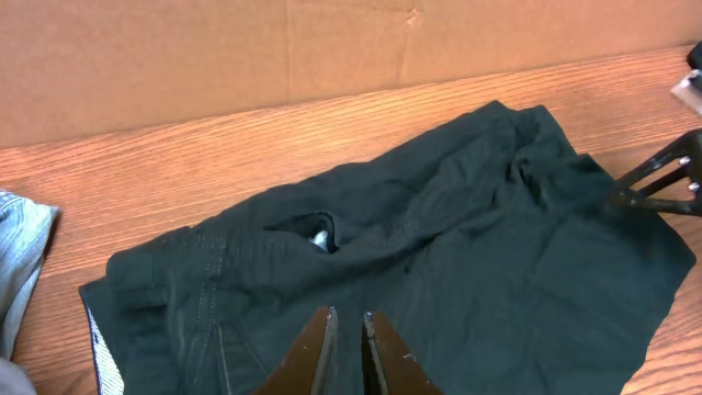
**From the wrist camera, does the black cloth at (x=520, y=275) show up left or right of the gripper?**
I'm going with right.

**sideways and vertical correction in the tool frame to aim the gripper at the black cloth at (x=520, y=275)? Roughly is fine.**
Go 16 centimetres to the right and 14 centimetres down.

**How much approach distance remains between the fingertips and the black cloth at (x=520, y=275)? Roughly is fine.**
20 centimetres or so.

